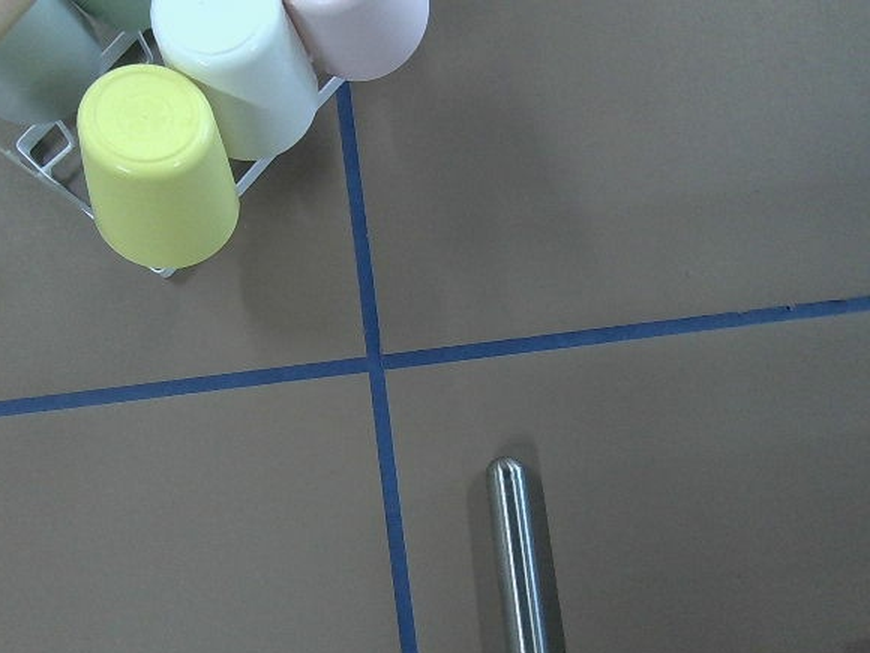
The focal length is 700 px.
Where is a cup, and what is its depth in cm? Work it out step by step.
Location: (165, 201)
Opposite edges: (127, 66), (182, 265)
Apparent span = sqrt((182 - 127)^2 + (265 - 66)^2) = 206 px
Physical span ≈ 9.7 cm
Distance = focal length * physical span / apparent span = 700 * 9.7 / 206 = 33.0 cm
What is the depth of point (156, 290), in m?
0.452
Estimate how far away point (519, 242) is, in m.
0.450
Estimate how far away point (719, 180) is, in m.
0.451
